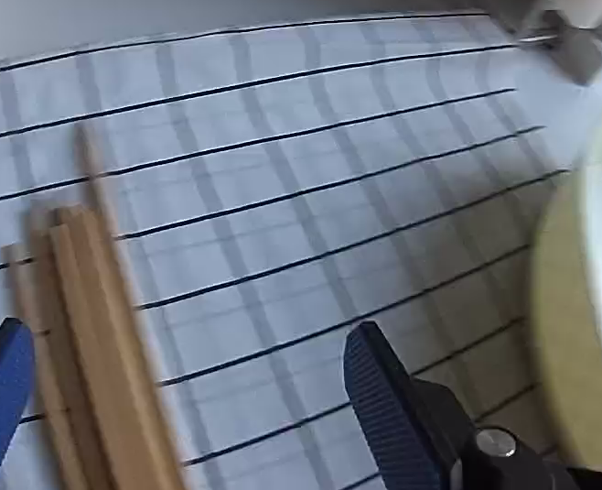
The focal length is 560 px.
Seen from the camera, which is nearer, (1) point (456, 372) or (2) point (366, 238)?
(1) point (456, 372)

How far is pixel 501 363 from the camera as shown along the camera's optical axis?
305 mm

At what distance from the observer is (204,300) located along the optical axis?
10.79 inches

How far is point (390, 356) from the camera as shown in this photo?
0.110 metres

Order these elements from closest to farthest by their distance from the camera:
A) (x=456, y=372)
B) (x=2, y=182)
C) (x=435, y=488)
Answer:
(x=435, y=488) → (x=2, y=182) → (x=456, y=372)

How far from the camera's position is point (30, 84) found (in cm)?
28.2

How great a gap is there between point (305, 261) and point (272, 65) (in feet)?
0.418

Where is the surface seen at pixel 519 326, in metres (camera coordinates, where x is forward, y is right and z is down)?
(0.319, 0.133, 0.050)

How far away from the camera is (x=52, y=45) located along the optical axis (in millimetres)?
324

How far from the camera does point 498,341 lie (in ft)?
1.020

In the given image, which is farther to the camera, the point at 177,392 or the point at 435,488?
the point at 177,392

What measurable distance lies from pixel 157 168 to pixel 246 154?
53 millimetres

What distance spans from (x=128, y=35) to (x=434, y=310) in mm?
262

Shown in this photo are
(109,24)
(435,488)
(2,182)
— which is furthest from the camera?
(109,24)

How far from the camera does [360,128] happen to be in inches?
13.89

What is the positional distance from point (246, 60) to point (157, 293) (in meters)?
0.155

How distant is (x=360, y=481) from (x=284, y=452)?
1.60 inches

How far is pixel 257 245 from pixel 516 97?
258 mm

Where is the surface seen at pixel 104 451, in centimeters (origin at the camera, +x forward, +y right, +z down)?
(22.2, -8.1, 9.2)

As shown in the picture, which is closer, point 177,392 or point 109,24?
point 177,392

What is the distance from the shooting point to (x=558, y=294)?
0.275 m

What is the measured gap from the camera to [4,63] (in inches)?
10.86

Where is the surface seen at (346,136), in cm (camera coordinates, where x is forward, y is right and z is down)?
(34.6, 2.9, -6.7)
